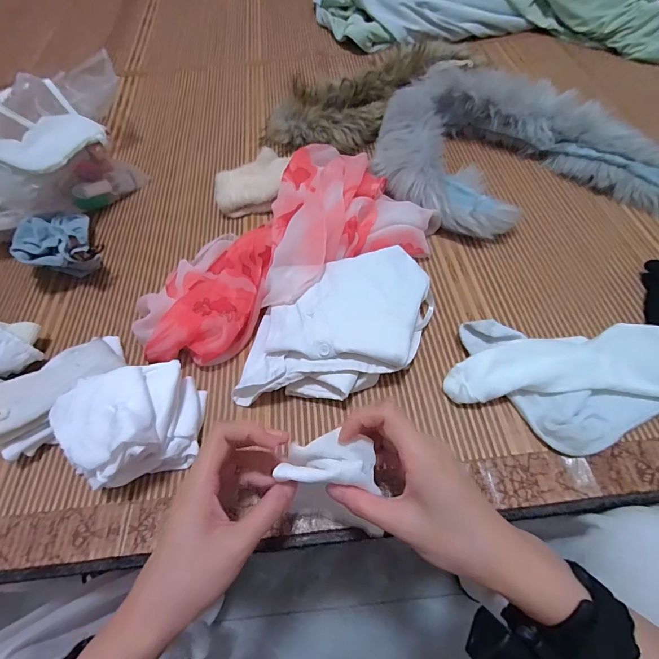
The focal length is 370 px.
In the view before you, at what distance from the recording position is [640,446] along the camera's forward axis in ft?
1.127

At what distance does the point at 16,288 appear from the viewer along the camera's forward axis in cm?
49.1

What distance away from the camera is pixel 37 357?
0.410m

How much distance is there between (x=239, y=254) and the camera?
0.422 meters

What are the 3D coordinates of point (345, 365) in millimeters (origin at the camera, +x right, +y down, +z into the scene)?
(16, 35, 356)

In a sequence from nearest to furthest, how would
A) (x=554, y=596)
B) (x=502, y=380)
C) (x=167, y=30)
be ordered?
1. (x=554, y=596)
2. (x=502, y=380)
3. (x=167, y=30)

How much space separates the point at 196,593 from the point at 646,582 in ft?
1.000

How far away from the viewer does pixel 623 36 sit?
2.401 ft

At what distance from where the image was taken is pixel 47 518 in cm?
33.5

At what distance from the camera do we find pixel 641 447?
34.3 centimetres

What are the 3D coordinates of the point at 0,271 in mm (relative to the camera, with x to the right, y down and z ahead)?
(-460, -82, 511)

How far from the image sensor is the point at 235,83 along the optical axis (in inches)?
28.98

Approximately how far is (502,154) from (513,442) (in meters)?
0.468

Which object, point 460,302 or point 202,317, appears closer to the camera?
point 202,317

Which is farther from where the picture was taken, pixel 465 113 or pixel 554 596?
pixel 465 113

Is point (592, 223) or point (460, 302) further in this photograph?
point (592, 223)

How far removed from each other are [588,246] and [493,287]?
0.153m

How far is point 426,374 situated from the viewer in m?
0.394

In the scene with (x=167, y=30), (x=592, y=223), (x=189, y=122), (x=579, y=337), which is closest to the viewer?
(x=579, y=337)

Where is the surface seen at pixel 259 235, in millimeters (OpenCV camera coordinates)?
(-82, -111, 431)

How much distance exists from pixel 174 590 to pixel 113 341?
0.295 m

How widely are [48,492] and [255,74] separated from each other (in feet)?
2.603

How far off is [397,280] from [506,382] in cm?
15.1
